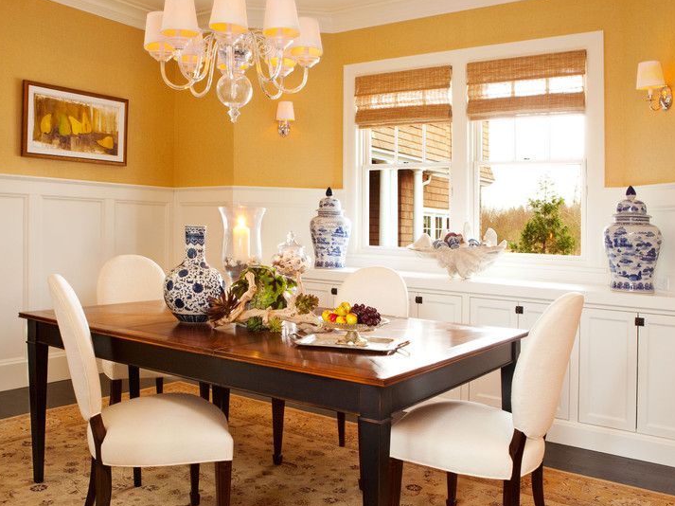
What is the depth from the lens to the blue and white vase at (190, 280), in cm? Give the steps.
Edges: (205, 227), (172, 314)
True size parallel to the image plane ≈ 37.8 cm
Size in the image = √((205 - 172)² + (314 - 227)²) = 93 px
Focal length ≈ 660 px
Depth = focal length × true size / size in the image = 660 × 37.8 / 93 = 268.3 cm
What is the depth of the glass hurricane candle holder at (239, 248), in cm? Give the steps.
Edges: (232, 206), (232, 281)
True size parallel to the image plane ≈ 31.1 cm
Size in the image = 281 - 206 = 75 px
Depth = focal length × true size / size in the image = 660 × 31.1 / 75 = 273.7 cm
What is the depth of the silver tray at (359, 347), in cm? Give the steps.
Edges: (296, 339), (403, 347)
True size parallel to the image plane ≈ 37.1 cm
Size in the image = √((403 - 296)² + (347 - 339)²) = 107 px
Depth = focal length × true size / size in the image = 660 × 37.1 / 107 = 228.8 cm
